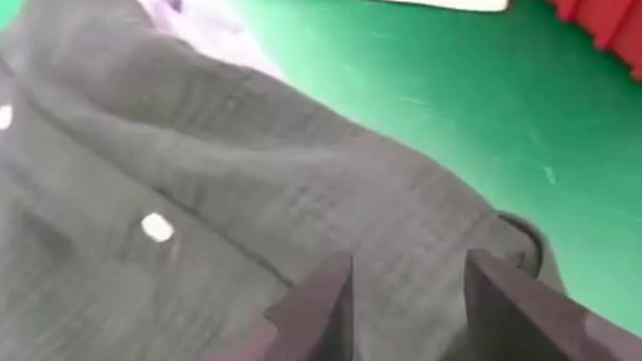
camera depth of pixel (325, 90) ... 0.34 m
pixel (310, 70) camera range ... 0.35 m
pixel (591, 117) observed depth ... 0.30 m
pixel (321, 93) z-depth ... 0.34 m
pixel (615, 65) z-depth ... 0.32 m
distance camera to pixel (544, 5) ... 0.34 m
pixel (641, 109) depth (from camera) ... 0.30 m
